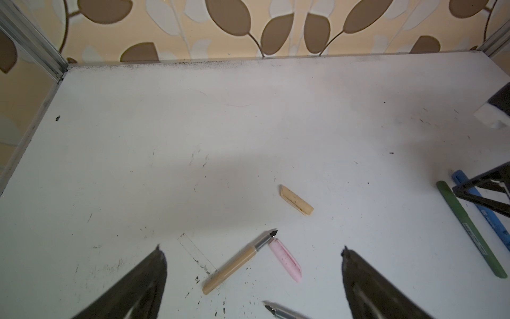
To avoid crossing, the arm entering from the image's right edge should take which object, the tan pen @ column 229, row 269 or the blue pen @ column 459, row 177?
the blue pen
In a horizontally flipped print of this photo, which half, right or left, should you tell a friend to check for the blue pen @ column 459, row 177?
left
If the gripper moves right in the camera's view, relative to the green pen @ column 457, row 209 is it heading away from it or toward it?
toward it
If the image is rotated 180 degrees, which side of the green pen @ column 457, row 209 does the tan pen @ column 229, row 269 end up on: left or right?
right
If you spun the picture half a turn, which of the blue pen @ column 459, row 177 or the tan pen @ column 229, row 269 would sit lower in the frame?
the blue pen
